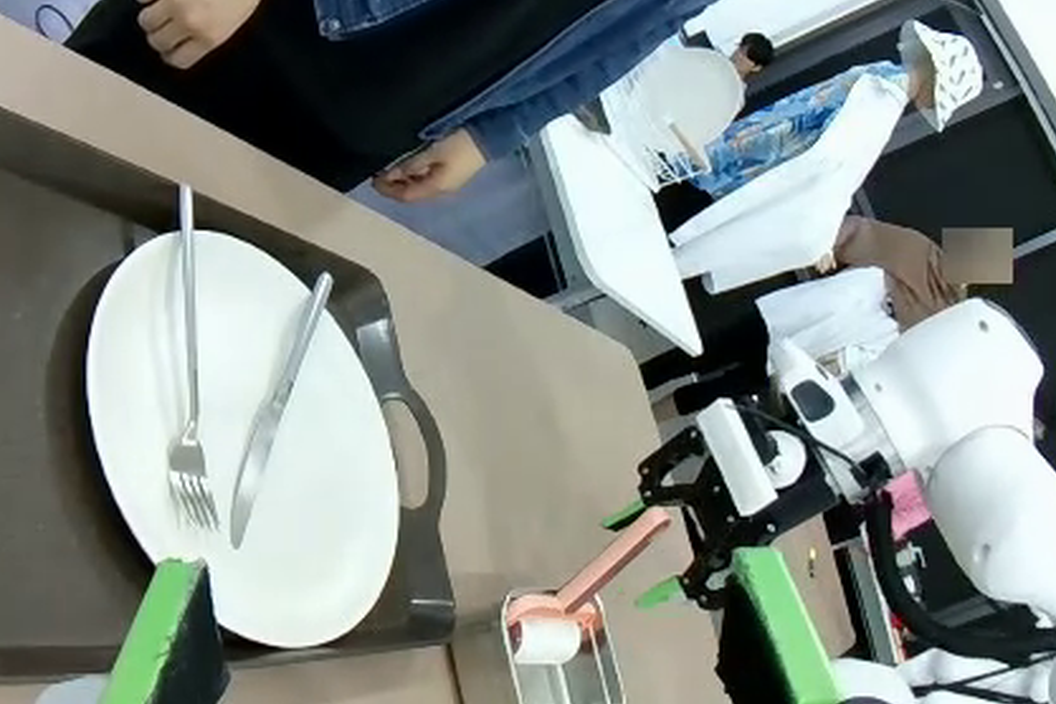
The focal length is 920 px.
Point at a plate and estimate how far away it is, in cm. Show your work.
Position in the image: (287, 464)
Edge pixels: (145, 247), (340, 636)
Apparent size = sqrt((340 - 145)**2 + (636 - 247)**2) = 435 px
Physical size ~ 25.1 cm
Distance from the camera = focal length * physical size / apparent size = 920 * 25.1 / 435 = 53.1 cm
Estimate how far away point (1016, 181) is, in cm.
379.4
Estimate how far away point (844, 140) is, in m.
1.983
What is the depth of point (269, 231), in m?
0.603
